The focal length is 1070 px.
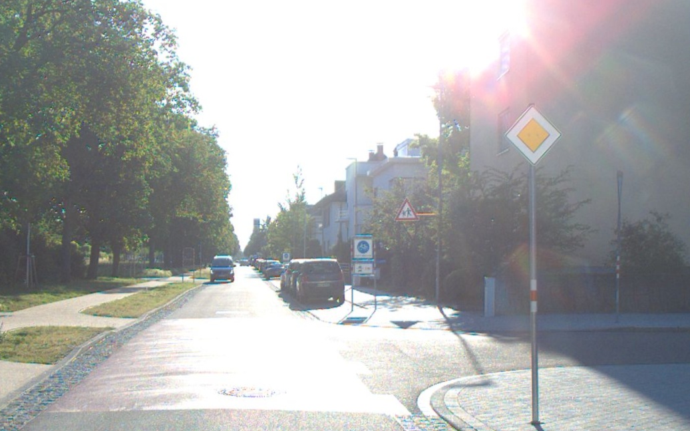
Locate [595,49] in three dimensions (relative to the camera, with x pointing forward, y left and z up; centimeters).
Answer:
(3693, -844, 534)

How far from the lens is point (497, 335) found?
22640 millimetres

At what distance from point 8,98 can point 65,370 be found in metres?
15.6

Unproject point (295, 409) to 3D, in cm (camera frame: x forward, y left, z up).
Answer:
(1159, 54, -201)

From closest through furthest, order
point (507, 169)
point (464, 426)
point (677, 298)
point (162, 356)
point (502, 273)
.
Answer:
point (464, 426), point (162, 356), point (677, 298), point (502, 273), point (507, 169)

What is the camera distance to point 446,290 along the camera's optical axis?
3673cm

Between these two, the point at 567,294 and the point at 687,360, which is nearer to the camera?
the point at 687,360

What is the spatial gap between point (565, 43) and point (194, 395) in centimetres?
2703

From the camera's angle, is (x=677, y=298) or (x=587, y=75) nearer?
(x=677, y=298)

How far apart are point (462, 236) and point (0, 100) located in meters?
15.5

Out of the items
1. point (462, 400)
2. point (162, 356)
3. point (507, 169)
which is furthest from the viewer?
point (507, 169)

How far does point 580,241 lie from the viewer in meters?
36.5

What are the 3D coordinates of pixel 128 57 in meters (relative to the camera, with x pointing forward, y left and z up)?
(31.79, 6.44, 4.46)

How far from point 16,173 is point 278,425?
34609 mm

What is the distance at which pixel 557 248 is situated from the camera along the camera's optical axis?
36550 millimetres

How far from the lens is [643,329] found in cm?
2504

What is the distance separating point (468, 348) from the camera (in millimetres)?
19057

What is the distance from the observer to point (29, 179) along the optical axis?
3735 cm

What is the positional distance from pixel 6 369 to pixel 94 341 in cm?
436

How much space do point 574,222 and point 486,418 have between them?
26.3 m

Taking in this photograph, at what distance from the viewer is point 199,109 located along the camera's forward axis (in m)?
68.9

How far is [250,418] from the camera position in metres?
10.9

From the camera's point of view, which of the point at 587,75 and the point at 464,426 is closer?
the point at 464,426
